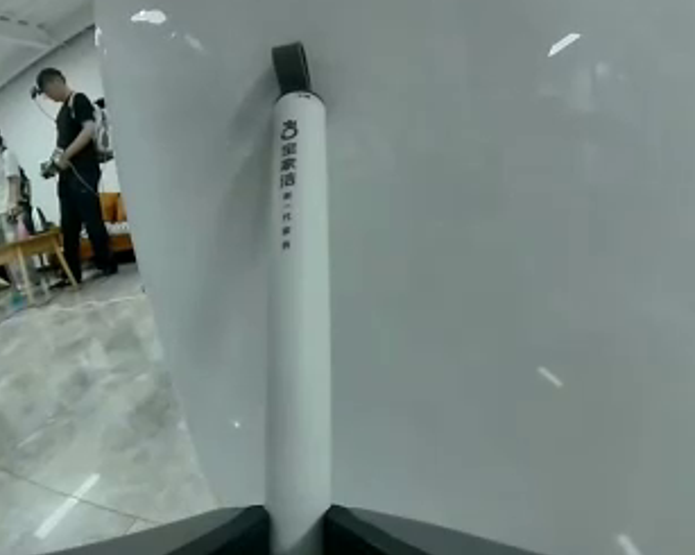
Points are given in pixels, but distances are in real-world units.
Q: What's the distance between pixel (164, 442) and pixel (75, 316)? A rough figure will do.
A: Around 1.2 m, point to point.
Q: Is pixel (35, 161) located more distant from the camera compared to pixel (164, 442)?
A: Yes.
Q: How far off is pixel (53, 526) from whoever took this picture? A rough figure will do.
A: That's 0.3 m.
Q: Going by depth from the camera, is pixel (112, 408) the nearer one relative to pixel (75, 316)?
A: Yes.
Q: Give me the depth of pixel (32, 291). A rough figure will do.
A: Pixel (32, 291) sits about 1.8 m away.
